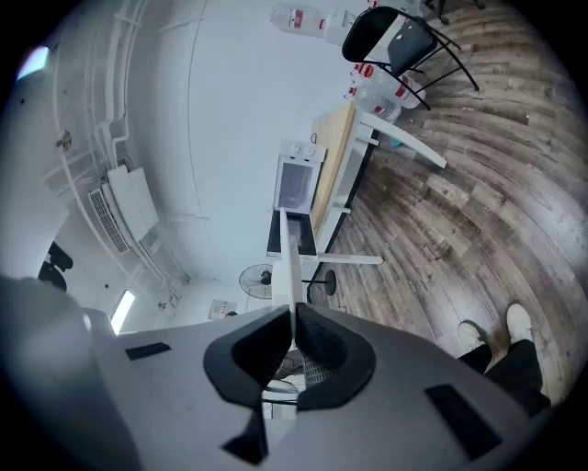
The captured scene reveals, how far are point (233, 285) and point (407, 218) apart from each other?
3.606 metres

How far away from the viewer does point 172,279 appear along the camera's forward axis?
249.2 centimetres

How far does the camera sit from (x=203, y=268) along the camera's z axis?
2.841 meters

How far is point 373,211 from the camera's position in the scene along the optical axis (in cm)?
116.8

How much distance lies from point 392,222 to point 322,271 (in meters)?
1.482

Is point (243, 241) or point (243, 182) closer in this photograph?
point (243, 182)

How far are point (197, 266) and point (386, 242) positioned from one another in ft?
11.733

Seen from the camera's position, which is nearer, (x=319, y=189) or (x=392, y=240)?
(x=319, y=189)

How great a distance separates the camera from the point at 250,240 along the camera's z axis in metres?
2.173

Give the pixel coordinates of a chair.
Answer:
(400, 38)

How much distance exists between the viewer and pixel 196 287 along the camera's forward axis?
117.92 inches

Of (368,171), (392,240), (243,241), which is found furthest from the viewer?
(243,241)

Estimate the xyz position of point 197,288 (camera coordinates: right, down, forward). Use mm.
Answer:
(-2508, 1352, 2981)

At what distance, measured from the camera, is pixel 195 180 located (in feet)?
4.865

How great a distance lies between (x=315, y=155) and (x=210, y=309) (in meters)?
3.581

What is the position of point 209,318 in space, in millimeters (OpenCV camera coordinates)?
(-1924, 1856, 2523)

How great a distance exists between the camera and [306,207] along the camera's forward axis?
0.833 metres

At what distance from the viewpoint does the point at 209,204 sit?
1729 mm
